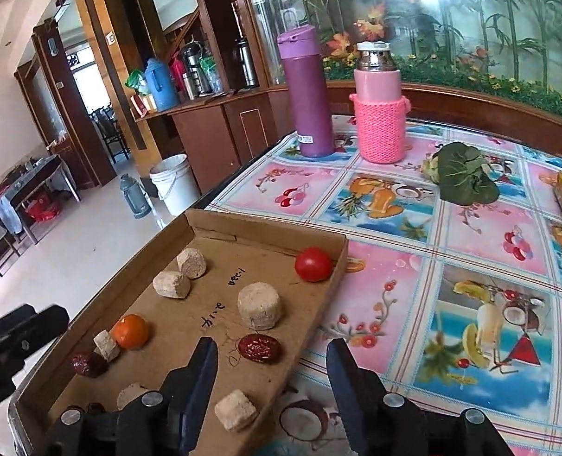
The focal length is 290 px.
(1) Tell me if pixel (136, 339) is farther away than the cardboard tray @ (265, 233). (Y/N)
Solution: N
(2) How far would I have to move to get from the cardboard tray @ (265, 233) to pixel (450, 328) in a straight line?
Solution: That's roughly 19.4 centimeters.
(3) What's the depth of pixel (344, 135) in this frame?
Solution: It's 53.0 centimeters away.
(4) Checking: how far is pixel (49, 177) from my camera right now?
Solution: Estimated at 264.6 centimeters.
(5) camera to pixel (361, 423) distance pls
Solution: The camera is 6.5 centimeters from pixel (361, 423).
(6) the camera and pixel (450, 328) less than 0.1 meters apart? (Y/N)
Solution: N
